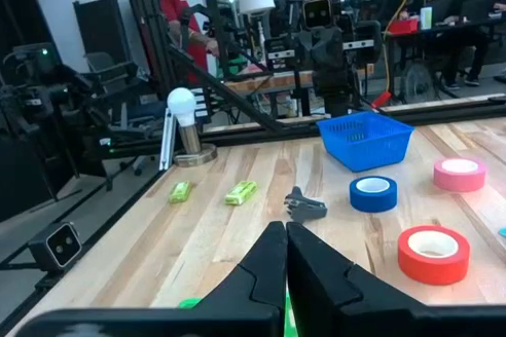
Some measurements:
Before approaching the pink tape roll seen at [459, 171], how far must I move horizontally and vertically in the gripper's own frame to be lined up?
Right 25.3 centimeters; down 8.4 centimeters

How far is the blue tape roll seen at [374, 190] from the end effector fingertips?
~36.2 centimeters

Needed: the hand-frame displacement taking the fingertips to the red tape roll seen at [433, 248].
Right 15.8 centimeters; down 11.7 centimeters; forward 18.6 centimeters

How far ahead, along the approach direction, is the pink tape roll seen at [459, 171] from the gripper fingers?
~32.3 centimeters

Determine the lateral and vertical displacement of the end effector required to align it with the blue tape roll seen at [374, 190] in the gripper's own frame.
Right 14.1 centimeters; down 10.9 centimeters

